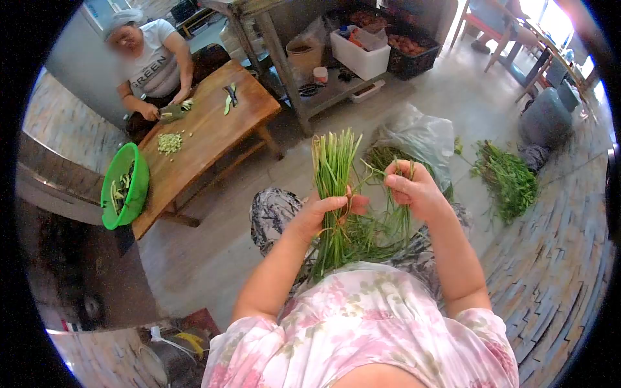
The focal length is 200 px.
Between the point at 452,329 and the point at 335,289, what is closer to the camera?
the point at 452,329

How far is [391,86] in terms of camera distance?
0.981 metres

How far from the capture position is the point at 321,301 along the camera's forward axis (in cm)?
27.4

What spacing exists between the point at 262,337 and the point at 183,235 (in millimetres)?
1110

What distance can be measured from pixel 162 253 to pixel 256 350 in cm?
120.4

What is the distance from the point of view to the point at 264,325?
236 mm

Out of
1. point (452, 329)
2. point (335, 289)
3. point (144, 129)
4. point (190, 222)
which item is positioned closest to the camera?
point (452, 329)

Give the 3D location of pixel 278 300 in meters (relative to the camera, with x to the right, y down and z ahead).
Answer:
(-0.074, 0.194, 0.326)

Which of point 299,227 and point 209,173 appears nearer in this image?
point 299,227

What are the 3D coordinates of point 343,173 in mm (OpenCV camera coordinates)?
(42, -37, 331)

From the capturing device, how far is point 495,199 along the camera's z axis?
0.765 meters

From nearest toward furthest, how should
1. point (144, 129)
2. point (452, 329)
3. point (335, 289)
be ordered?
point (452, 329)
point (335, 289)
point (144, 129)

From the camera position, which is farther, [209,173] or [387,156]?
[387,156]

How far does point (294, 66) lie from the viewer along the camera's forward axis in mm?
830

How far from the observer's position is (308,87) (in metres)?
0.875

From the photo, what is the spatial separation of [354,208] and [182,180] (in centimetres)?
75.3

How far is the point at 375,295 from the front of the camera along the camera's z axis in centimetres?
29.9

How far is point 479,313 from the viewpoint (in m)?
0.184

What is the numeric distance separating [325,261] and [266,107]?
567 millimetres

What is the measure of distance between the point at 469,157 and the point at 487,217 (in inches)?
13.48

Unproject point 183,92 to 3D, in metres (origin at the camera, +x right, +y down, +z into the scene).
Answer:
(-0.641, -0.489, 0.691)

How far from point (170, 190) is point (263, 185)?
18.69 inches

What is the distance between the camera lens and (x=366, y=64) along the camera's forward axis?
2.589ft
